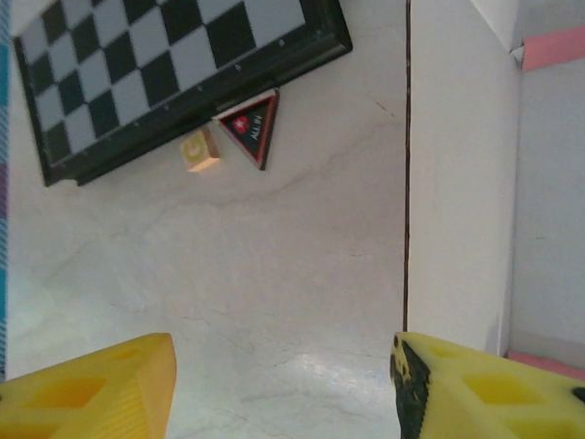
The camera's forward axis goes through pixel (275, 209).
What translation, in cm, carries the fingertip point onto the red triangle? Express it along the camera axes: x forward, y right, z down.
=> (23.7, -2.7, -11.1)
